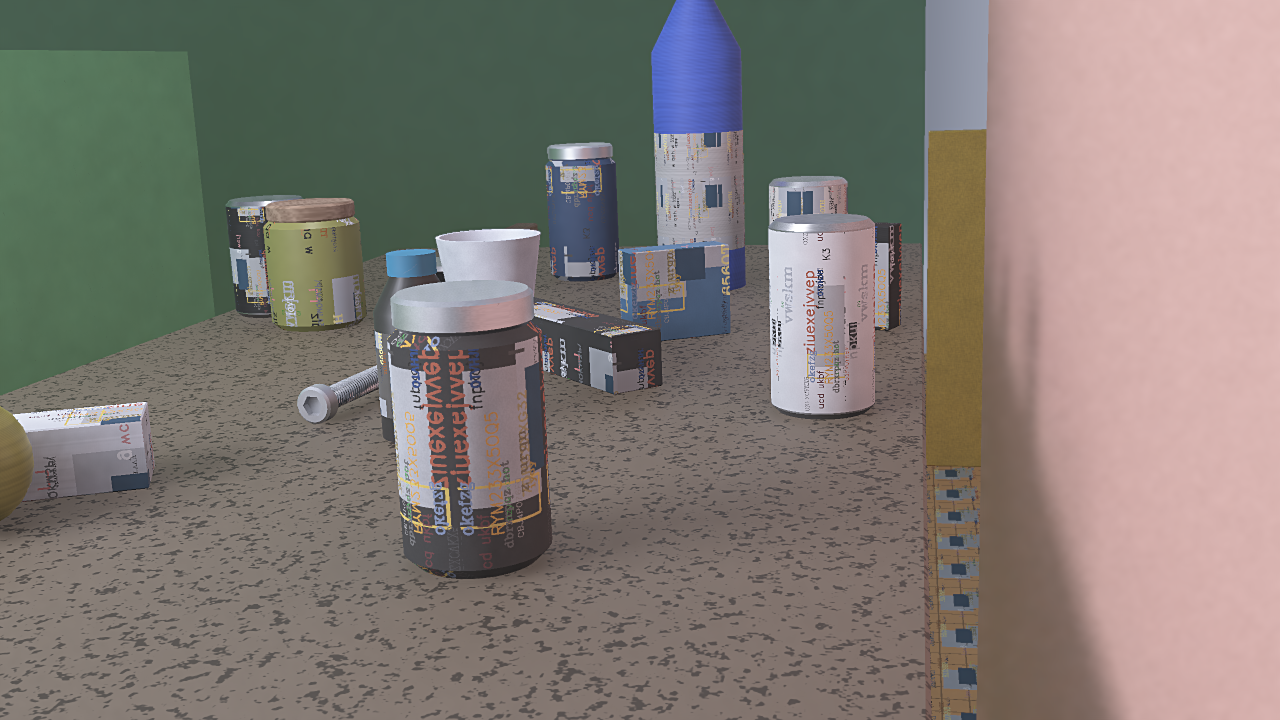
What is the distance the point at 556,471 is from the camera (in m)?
0.751

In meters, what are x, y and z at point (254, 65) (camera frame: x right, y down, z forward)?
(-1.012, -0.773, 3.535)

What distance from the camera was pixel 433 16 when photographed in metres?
3.919

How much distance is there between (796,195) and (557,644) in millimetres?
787

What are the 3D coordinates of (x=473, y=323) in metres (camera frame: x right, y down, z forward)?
(-0.070, -0.015, 0.569)

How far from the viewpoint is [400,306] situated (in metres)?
0.577

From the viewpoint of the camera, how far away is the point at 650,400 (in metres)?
0.903

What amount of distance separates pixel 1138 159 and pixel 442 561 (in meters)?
0.329

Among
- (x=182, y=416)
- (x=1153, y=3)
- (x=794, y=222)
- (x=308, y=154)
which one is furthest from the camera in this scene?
(x=308, y=154)

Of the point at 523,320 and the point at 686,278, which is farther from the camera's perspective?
the point at 686,278

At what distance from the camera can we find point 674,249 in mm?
1086

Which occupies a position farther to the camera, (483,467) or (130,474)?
(130,474)

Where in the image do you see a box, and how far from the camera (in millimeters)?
(677,288), 1093 millimeters

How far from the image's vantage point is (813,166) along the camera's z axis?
5284 mm

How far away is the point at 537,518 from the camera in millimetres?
601

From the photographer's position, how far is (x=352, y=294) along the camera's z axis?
3.955 feet

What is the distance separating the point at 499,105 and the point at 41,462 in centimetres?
350.7

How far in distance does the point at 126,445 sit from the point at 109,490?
27 mm
